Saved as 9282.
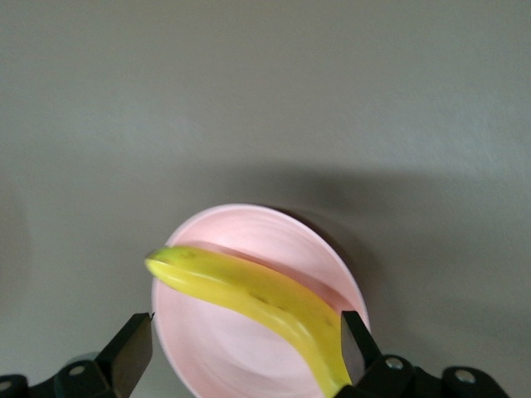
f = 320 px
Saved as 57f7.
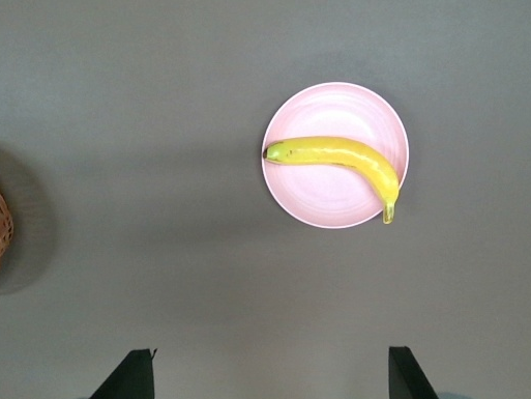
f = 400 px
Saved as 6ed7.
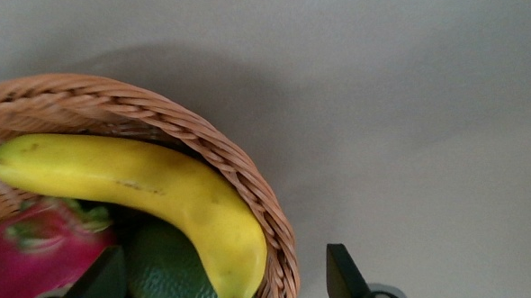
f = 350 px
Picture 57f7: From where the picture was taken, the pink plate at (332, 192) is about 0.57 meters away.
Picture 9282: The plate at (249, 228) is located 0.12 meters from the end effector's fingertips.
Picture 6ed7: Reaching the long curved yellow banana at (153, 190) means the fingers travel 0.04 meters left, 0.03 meters up and 0.02 meters forward.
